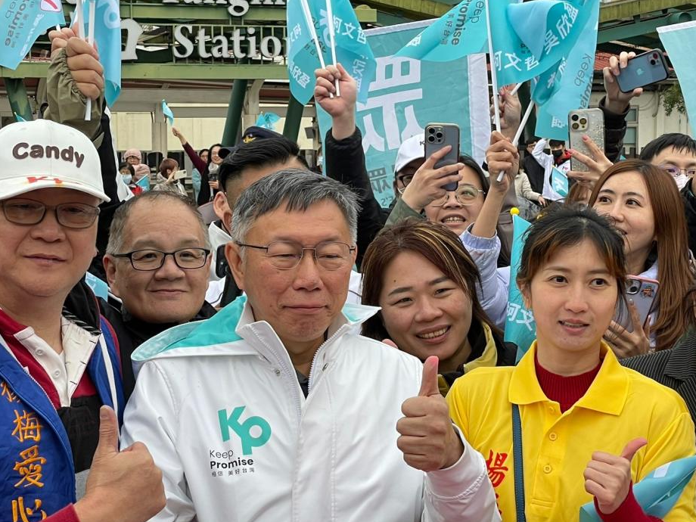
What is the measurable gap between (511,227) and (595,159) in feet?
1.68

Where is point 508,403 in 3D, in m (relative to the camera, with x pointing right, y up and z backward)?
(0.44, -0.39, -2.55)

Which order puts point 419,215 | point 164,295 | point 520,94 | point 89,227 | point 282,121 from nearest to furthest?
point 89,227 < point 164,295 < point 419,215 < point 520,94 < point 282,121

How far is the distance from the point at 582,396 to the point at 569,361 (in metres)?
0.12

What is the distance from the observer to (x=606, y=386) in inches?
97.5

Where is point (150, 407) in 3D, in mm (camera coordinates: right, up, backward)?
(-492, -364, -2295)

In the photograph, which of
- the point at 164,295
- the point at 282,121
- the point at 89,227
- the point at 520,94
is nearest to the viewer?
the point at 89,227

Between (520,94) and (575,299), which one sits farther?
(520,94)

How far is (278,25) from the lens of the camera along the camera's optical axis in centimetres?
1327

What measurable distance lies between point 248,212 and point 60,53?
4.51ft

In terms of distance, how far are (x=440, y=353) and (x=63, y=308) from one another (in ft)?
4.37

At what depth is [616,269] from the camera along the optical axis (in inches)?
104

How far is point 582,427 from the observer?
245cm

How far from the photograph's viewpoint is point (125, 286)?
3021mm

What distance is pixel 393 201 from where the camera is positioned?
528 cm

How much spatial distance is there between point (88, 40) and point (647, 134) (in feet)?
89.6

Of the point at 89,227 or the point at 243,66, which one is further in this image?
the point at 243,66

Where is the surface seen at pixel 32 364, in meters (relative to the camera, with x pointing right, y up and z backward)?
(-0.75, -0.25, -2.19)

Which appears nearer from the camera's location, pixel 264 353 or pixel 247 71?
pixel 264 353

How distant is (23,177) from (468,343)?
1.73m

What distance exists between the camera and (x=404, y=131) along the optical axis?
19.1ft

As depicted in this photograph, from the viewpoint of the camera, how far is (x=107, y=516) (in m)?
1.95

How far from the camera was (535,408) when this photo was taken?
2510mm
